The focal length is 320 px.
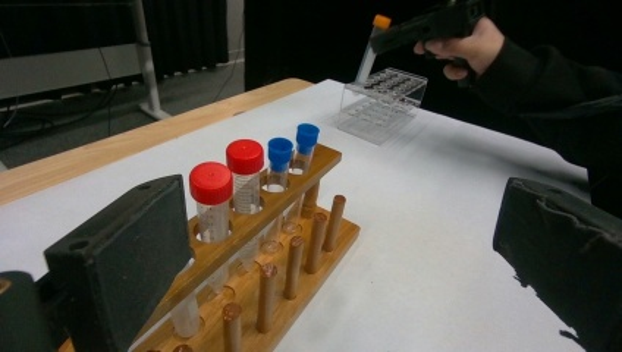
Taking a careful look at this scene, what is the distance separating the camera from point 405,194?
38.8 centimetres

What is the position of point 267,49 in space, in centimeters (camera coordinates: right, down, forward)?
(-19.9, -60.2, 150.7)

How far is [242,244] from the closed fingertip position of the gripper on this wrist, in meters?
0.099

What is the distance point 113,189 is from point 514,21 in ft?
3.015

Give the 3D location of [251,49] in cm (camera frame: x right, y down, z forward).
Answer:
(-28.3, -61.6, 154.2)

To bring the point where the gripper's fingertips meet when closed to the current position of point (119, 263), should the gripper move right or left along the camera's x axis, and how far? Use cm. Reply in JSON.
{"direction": "left", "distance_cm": 4.7}

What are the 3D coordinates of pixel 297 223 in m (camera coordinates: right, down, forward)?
(-0.012, 0.045, 0.299)

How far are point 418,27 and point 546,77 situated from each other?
16.3 centimetres

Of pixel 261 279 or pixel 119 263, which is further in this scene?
pixel 261 279

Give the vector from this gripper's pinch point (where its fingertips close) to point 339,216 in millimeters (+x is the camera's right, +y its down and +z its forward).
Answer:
(13, 26, 144)

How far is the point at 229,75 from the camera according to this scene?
98.61 inches

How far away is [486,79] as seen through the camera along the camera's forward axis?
404mm

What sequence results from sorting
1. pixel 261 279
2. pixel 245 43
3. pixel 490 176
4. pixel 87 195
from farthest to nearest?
pixel 245 43 > pixel 490 176 > pixel 87 195 > pixel 261 279

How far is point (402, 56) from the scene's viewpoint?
38.82 inches

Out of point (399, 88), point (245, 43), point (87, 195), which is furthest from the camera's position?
point (245, 43)

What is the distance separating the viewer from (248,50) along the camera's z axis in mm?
1555

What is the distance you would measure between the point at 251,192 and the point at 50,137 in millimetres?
1812

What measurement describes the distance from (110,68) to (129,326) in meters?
1.867

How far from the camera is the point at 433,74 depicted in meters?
0.916

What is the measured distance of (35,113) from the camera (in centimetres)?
166.9

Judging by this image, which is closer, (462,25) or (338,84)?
(462,25)

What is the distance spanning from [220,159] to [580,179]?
1.705 feet

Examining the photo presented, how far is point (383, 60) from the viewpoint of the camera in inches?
41.22

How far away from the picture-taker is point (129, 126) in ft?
5.495

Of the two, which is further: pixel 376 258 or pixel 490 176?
pixel 490 176

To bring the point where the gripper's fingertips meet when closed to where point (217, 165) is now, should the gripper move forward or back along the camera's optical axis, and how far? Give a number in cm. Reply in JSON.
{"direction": "forward", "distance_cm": 4.8}

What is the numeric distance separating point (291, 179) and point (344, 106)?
0.393 meters
